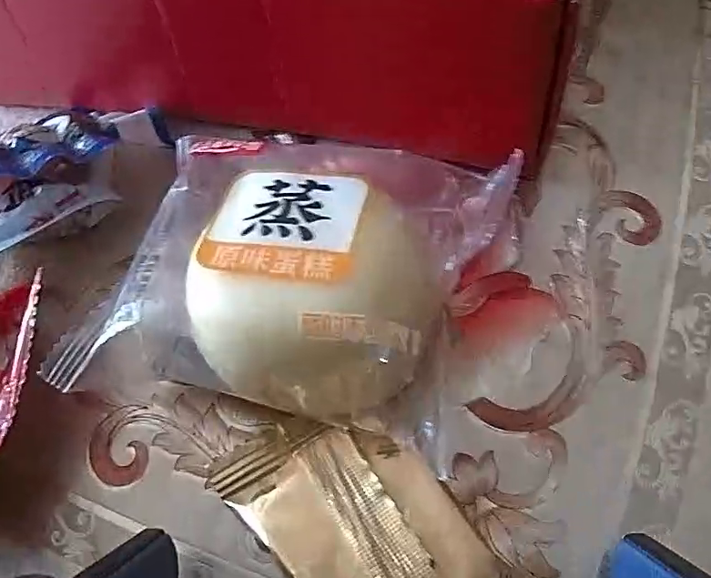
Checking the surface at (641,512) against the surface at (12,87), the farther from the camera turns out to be the surface at (12,87).
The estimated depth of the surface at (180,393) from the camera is 18 centimetres.
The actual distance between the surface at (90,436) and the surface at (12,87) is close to 15 centimetres.
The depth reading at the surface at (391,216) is 15 centimetres.
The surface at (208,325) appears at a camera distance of 15 centimetres.
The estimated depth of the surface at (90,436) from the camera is 17 centimetres.
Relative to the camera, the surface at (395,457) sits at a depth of 15 centimetres.
